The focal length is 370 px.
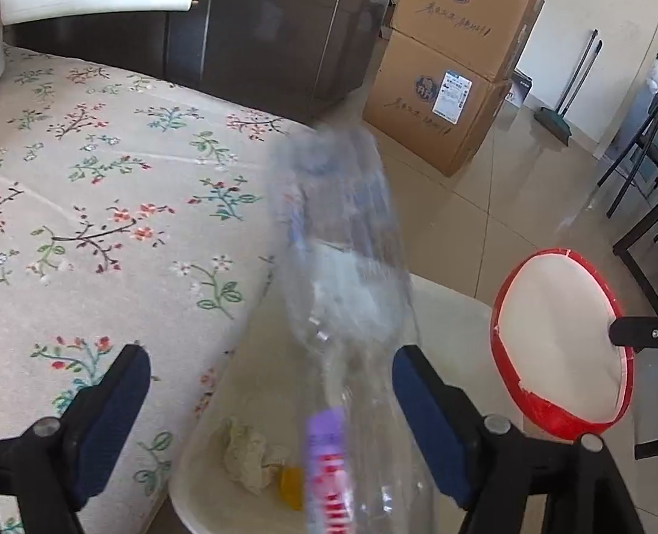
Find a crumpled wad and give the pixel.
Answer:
(246,453)

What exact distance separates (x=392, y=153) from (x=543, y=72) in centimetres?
184.7

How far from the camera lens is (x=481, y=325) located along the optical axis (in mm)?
300

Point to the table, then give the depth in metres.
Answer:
(44, 235), 0.156 metres

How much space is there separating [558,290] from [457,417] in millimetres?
168

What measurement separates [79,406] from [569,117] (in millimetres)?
2764

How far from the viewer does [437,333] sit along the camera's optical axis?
0.32 m

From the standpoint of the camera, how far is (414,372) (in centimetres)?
10.2

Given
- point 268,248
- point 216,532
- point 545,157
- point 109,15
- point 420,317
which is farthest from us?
point 545,157

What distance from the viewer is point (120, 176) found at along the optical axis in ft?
0.66

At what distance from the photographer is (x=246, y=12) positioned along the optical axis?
40.8 centimetres

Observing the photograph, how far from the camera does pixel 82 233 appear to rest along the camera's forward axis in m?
0.17

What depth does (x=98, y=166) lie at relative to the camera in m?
0.20

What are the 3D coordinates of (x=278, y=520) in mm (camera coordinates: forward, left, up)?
(330, 43, -274)

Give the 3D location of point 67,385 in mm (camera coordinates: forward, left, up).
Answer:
(116, 103, -50)

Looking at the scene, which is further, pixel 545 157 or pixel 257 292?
pixel 545 157

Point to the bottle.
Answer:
[346, 357]

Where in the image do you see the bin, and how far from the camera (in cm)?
(442, 296), 29.3 cm

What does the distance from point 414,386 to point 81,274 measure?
0.507 ft

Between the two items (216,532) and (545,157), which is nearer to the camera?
(216,532)

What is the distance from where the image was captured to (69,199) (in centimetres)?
17.7
